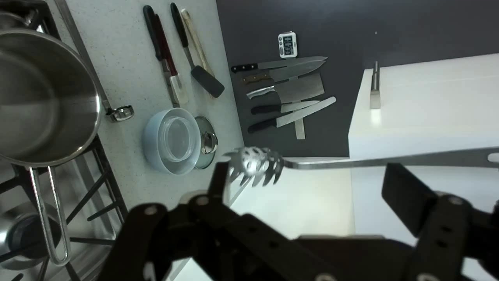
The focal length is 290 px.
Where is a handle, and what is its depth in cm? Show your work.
Position in the image: (257, 127)
Edges: (247, 129), (276, 121)
Span in the image = sqrt((276 - 247)**2 + (129 - 121)**2) = 30 px
True span ~ 13.0 cm
Distance = focal length * true span / span in the image = 290 * 13.0 / 30 = 125.7 cm
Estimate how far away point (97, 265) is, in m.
0.58
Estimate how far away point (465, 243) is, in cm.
8.6
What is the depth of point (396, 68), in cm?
91.0
